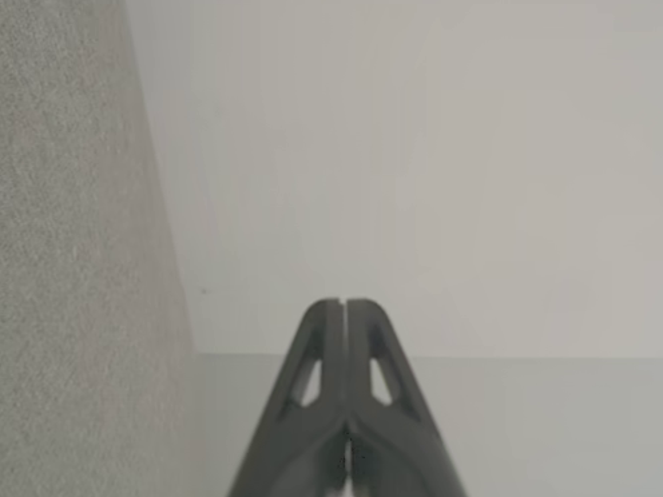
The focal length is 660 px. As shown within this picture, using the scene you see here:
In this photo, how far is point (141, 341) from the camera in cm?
35.7

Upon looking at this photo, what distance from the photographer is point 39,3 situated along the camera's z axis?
0.256 meters

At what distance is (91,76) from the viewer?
0.304m

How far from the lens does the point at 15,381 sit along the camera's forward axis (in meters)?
0.239

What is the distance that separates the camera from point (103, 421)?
1.012 feet

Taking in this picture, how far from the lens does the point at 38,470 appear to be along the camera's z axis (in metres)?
0.254

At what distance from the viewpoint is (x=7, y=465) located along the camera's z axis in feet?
0.773

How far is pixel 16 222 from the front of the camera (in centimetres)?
23.9
